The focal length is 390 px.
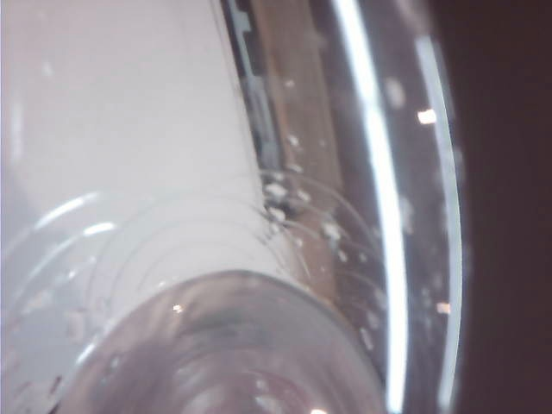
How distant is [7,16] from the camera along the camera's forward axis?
21.4 cm

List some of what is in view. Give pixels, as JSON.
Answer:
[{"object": "clear bottle", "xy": [258, 302]}]
